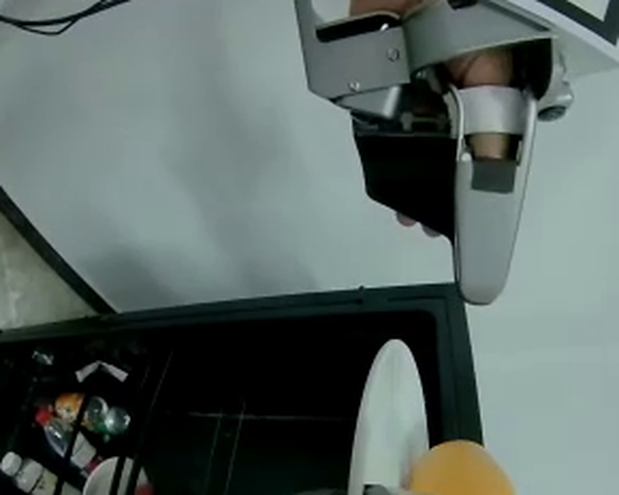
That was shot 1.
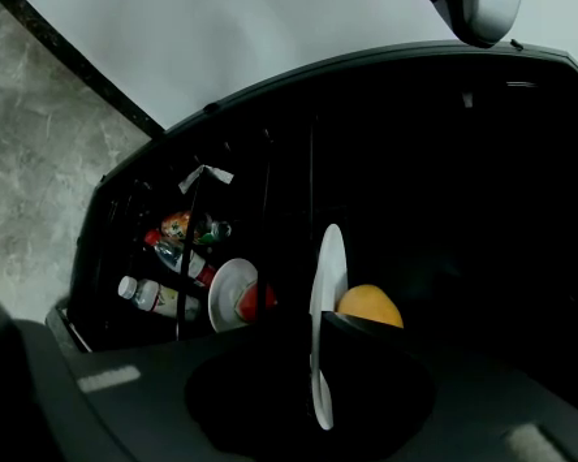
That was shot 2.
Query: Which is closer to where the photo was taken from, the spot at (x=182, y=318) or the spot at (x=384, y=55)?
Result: The spot at (x=384, y=55).
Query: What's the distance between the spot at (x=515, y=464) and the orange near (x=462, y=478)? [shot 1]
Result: 22.3 in.
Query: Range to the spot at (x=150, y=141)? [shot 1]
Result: 23.4 in.
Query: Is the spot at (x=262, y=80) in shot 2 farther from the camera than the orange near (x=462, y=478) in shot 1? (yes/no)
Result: Yes.
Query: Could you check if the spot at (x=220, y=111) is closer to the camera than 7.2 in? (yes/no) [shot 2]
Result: No.
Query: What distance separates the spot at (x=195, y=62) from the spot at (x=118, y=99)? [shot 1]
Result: 6.5 in.
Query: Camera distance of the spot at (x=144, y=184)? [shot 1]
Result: 25.8 in.
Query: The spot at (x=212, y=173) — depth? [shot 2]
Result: 13.5 in.
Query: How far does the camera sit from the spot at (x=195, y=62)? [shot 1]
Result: 19.6 in.
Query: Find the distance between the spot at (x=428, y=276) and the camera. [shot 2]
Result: 12.9 in.
